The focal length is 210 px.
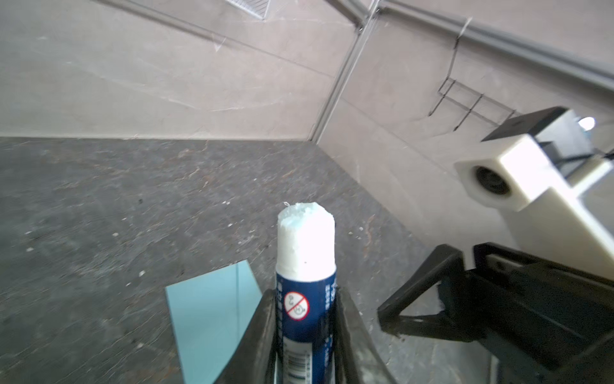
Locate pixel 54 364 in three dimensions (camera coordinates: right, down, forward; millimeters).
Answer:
(-224, 152, 190)

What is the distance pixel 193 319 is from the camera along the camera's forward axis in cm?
25.6

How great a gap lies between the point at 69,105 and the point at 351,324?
1.820ft

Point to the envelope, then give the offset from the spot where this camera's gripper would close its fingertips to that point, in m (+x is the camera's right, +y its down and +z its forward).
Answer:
[213,309], offset (-0.119, 0.101, 0.179)

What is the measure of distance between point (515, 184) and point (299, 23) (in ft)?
2.030

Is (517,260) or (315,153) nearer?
(517,260)

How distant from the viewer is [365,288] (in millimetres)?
403

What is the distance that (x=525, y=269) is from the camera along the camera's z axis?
0.127 meters

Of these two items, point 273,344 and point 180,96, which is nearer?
point 273,344

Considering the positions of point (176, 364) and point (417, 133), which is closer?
point (176, 364)

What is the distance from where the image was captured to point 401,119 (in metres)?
0.682

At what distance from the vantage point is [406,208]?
0.703 m

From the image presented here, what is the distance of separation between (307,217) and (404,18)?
0.782 metres

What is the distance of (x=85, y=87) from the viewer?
37.6 cm

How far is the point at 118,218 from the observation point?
30.8cm

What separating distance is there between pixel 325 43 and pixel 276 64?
0.182 metres

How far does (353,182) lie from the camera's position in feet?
2.375

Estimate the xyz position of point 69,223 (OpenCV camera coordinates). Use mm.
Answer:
(-308, 51, 277)

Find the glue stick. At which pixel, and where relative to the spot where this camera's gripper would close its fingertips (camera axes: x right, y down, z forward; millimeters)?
[305,253], offset (0, -26, -15)
